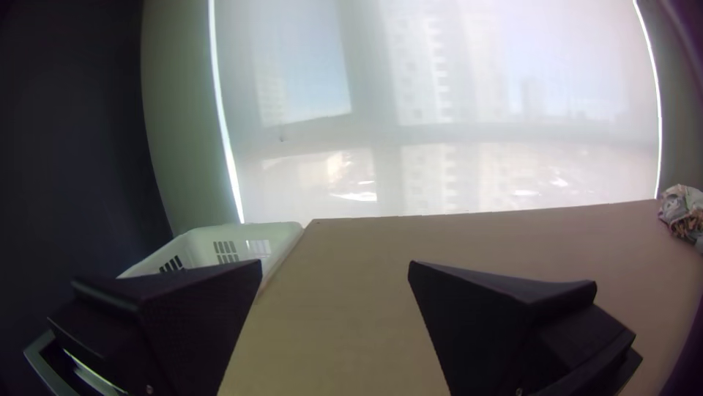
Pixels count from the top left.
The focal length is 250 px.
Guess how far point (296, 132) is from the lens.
78.7 cm

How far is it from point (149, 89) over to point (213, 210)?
72.6 cm

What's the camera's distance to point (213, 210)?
100.4 cm

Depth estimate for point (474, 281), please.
6.3 cm

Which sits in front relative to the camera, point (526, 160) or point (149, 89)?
point (526, 160)

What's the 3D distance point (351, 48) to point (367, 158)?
34.4 cm

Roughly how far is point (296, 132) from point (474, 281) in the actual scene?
78.2 cm

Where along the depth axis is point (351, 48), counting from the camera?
65.5 cm

